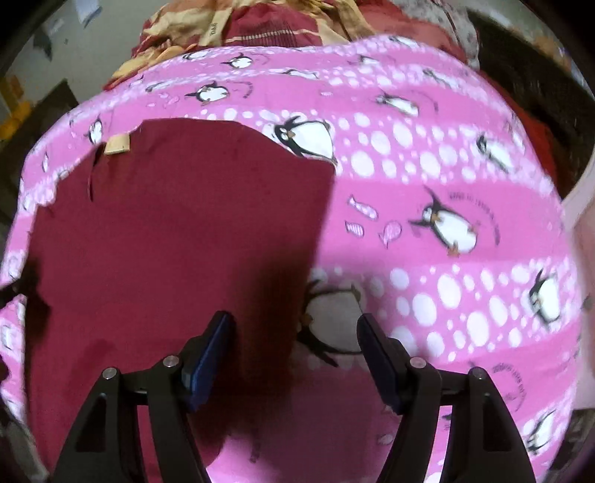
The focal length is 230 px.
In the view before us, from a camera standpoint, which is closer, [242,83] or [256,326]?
[256,326]

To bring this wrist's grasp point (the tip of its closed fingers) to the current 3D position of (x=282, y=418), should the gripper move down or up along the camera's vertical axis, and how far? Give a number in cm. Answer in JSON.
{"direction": "down", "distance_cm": 5.0}

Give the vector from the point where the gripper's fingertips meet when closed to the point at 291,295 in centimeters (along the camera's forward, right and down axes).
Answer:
(0.2, -0.2, -1.4)

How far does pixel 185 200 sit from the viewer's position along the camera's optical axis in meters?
0.15

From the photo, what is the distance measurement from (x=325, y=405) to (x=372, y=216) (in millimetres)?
127

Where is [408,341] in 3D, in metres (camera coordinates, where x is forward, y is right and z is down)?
(0.120, 0.070, 0.052)

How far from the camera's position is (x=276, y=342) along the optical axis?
118 mm

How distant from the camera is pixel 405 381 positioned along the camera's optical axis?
0.07m

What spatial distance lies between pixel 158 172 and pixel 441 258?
229 mm

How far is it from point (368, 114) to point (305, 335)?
0.613 ft

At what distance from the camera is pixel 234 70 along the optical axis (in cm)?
22.9

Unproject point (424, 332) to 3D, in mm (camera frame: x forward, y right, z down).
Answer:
(121, 82, 48)

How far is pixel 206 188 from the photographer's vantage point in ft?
0.48

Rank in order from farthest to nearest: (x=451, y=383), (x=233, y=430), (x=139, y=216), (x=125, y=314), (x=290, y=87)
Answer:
1. (x=290, y=87)
2. (x=139, y=216)
3. (x=125, y=314)
4. (x=233, y=430)
5. (x=451, y=383)

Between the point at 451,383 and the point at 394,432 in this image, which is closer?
the point at 451,383

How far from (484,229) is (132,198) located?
29.1 centimetres

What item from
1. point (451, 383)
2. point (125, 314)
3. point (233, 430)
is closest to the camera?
point (451, 383)

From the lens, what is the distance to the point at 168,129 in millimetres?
160

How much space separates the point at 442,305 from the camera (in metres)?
0.13

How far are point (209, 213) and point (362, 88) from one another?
211 millimetres

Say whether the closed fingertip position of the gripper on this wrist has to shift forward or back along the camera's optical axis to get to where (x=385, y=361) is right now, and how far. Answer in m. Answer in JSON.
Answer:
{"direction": "back", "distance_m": 0.053}

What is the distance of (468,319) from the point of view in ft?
0.39

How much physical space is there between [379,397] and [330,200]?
134mm

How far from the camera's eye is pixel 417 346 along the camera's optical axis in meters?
0.12

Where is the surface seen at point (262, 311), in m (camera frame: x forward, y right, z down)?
(0.124, -0.017, 0.031)

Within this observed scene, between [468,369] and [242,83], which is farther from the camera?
[242,83]

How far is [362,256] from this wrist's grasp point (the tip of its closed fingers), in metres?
0.06
